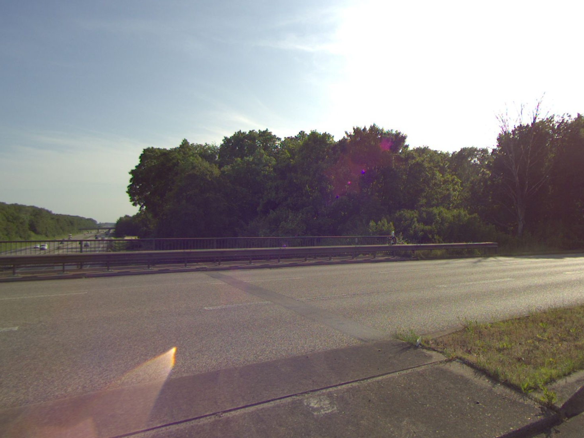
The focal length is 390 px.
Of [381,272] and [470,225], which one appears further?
[470,225]

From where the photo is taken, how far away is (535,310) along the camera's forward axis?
5.54 metres

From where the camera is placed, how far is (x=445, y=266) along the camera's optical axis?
46.5 ft

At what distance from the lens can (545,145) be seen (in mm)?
37065

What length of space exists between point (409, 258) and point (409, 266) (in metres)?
4.40

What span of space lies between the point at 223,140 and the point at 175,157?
1100 cm

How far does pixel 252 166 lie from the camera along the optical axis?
200 ft

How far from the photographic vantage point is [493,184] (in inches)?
1602

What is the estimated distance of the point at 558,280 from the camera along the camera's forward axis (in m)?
9.92

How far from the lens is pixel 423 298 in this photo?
7.55 meters

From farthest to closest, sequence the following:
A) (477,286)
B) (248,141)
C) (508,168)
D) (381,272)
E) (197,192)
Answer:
(248,141), (197,192), (508,168), (381,272), (477,286)

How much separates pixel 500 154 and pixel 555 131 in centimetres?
501

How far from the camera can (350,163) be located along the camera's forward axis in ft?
100.0

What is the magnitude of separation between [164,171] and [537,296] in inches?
3023

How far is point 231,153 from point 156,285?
219ft

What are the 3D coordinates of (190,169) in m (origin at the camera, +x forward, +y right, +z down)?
(54.83, -13.97, -6.52)

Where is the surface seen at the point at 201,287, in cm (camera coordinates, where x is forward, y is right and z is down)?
(931, -210, 155)

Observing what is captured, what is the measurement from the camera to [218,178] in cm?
5586

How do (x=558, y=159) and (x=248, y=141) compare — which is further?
(x=248, y=141)

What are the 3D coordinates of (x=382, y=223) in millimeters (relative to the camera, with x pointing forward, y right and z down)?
(23634, 5483, 297)

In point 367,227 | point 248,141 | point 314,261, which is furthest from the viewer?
point 248,141

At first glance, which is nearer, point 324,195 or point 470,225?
point 470,225

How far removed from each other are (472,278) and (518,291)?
2.30 m
